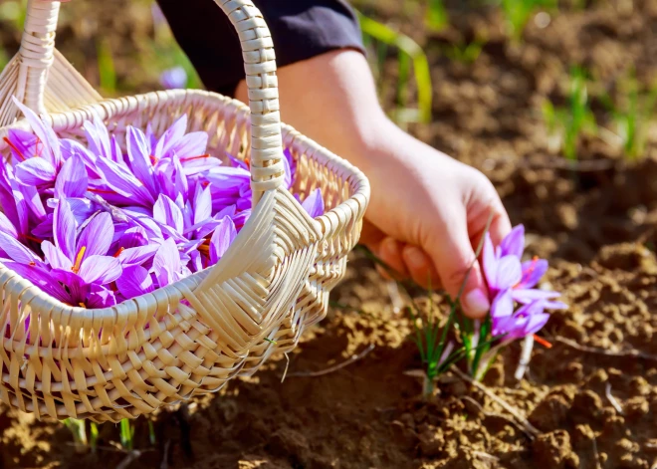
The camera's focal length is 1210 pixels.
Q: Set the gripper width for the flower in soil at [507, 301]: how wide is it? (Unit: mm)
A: 41 mm
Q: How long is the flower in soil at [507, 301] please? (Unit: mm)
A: 85 mm
